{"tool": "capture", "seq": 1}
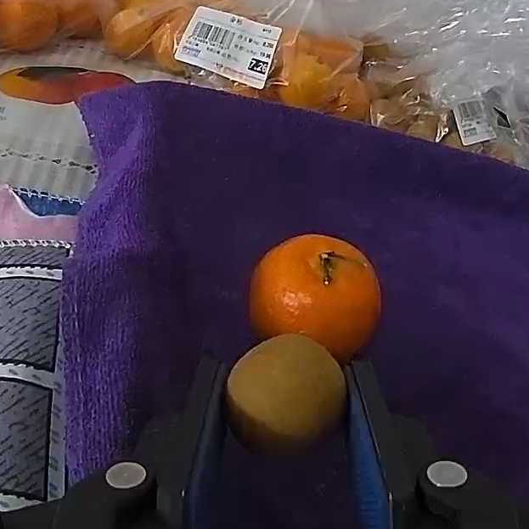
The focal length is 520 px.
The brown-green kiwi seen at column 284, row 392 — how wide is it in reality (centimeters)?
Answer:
2.6
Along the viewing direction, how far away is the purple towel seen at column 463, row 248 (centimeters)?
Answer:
25.0
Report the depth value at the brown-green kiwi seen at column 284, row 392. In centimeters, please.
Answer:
10.5
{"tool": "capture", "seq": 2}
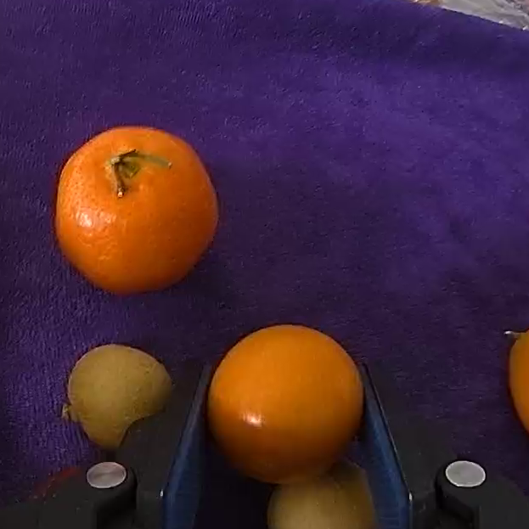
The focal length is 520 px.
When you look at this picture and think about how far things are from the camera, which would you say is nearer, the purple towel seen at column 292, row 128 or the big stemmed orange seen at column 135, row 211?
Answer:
big stemmed orange
